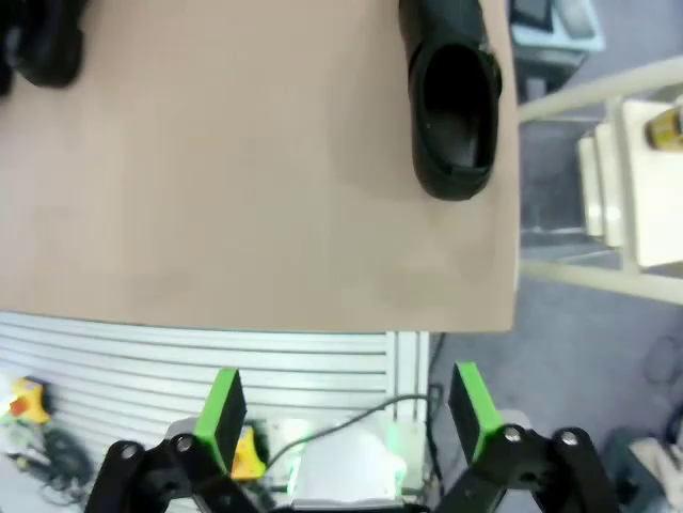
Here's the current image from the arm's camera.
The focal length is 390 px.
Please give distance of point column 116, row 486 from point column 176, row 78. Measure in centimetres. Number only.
41.4
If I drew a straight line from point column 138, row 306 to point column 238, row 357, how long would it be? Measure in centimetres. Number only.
19.1
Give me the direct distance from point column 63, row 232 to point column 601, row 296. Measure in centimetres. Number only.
155.6
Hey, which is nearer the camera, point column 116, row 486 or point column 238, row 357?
point column 116, row 486
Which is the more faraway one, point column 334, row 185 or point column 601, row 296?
point column 601, row 296
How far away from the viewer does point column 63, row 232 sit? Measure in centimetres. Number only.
41.2
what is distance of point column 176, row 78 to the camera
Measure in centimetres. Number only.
36.7
